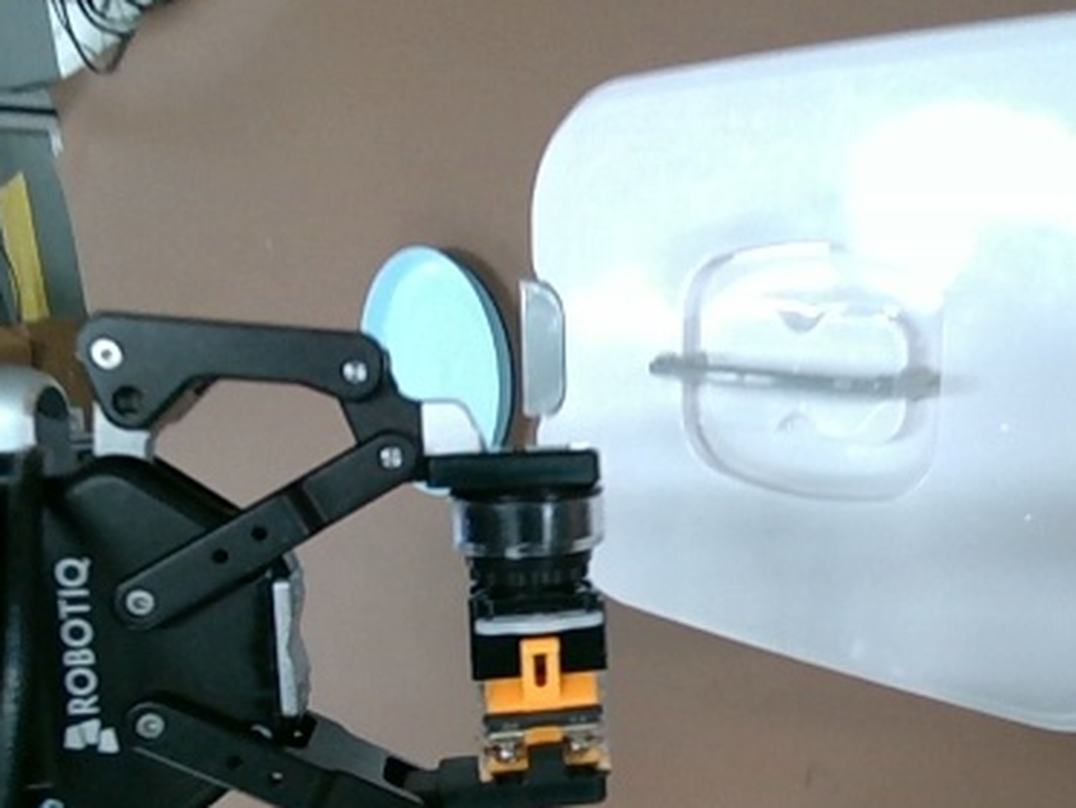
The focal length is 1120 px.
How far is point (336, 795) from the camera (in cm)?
25.0
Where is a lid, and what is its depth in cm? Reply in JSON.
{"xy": [1022, 255], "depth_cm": 36.4}
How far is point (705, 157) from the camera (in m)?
0.449
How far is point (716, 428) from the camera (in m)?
0.470
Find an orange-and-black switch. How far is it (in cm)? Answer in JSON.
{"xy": [538, 627], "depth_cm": 24.5}
